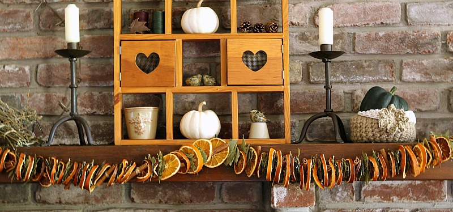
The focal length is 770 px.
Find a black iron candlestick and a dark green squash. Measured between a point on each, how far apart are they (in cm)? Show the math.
Black iron candlestick: at (73, 114), depth ≈ 183.1 cm
Dark green squash: at (382, 99), depth ≈ 177.9 cm
Gap in the image plane ≈ 72.9 cm
Depth gap = 183.1 − 177.9 = 5.2 cm
Distance = √(gap in the image plane² + depth gap²) = √(72.9² + 5.2²) = 73.1 cm
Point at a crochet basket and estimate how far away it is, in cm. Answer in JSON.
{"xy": [383, 131], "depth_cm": 173.9}
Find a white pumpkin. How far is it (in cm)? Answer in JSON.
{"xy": [200, 124], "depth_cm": 179.5}
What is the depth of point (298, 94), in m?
1.935
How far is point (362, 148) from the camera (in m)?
1.732
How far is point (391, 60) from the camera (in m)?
1.938
